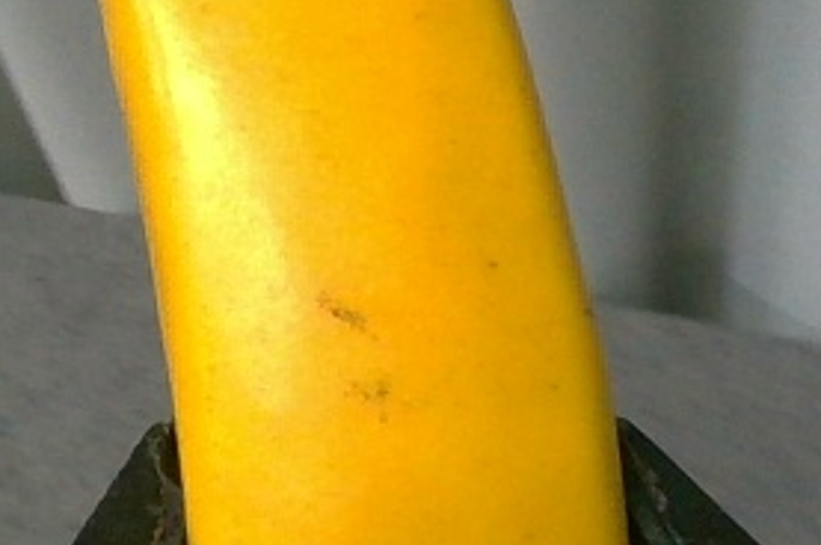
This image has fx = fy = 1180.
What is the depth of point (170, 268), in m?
0.08
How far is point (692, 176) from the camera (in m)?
0.41
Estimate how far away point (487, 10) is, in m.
0.09
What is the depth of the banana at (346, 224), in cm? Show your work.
Real size ≈ 2.9 cm
Opposite edges: (150, 246), (562, 201)
Size in the image = √((562 - 150)² + (246 - 201)²) = 414 px
Depth = focal length · real size / size in the image = 1180 · 2.9 / 414 = 8.3 cm
